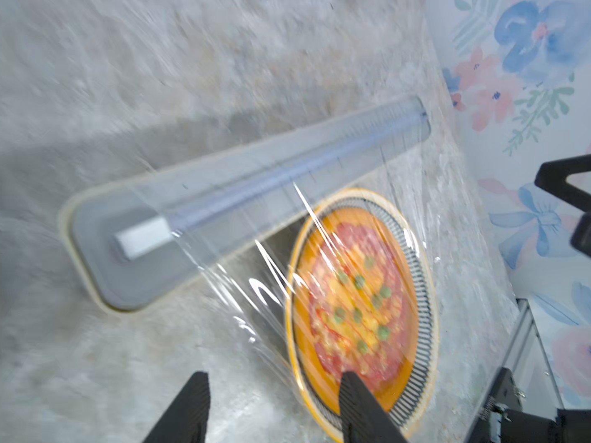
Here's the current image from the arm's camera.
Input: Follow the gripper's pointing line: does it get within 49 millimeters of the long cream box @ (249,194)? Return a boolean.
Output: true
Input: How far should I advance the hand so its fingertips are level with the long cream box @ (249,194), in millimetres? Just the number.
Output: 85
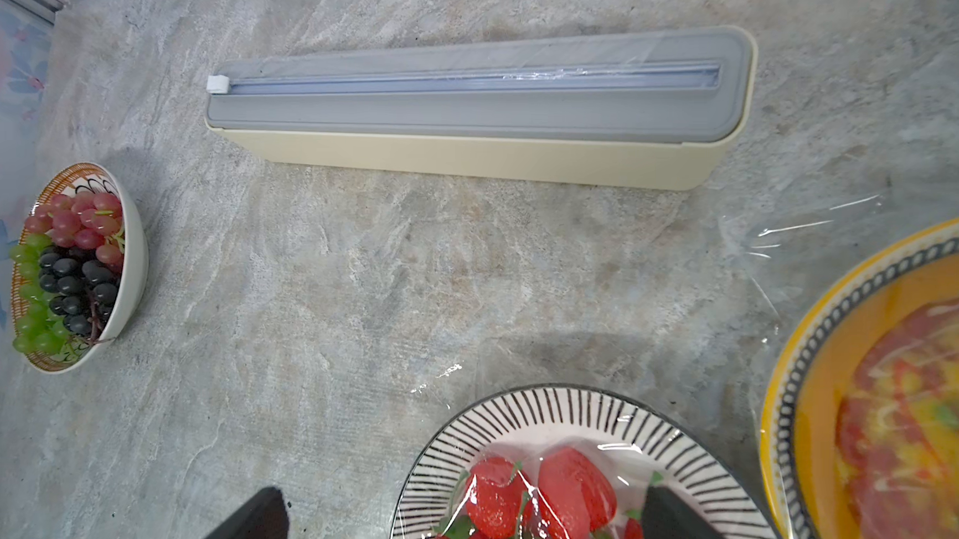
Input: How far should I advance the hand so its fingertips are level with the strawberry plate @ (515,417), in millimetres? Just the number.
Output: 106
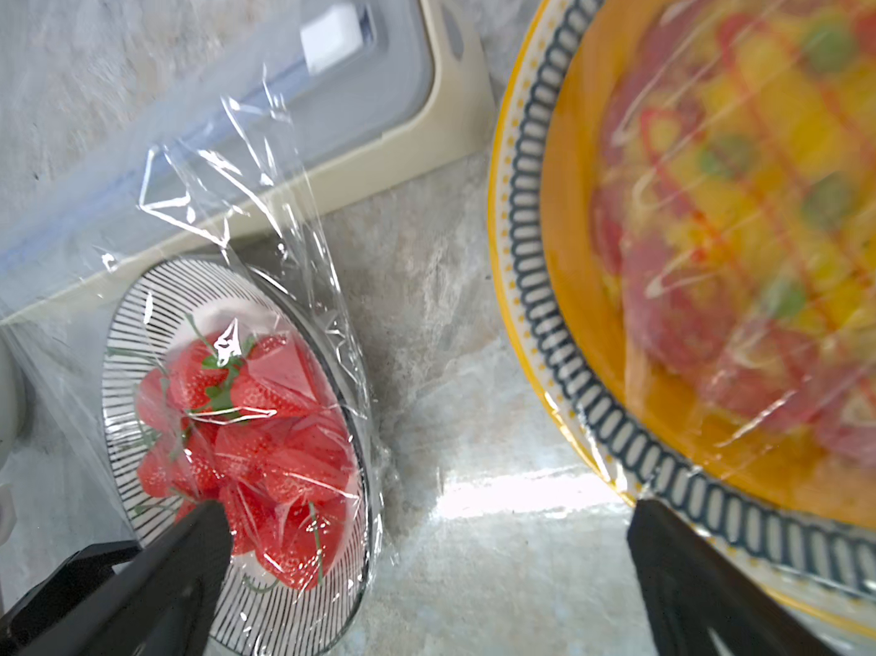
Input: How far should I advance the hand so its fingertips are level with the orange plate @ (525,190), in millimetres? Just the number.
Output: 42
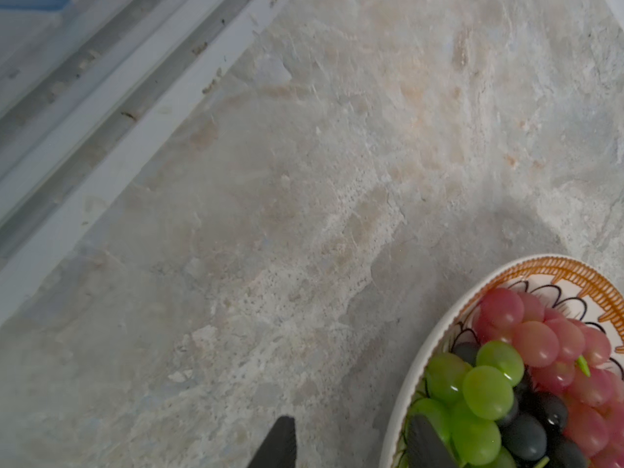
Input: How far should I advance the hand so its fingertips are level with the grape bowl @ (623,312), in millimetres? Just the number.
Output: 88
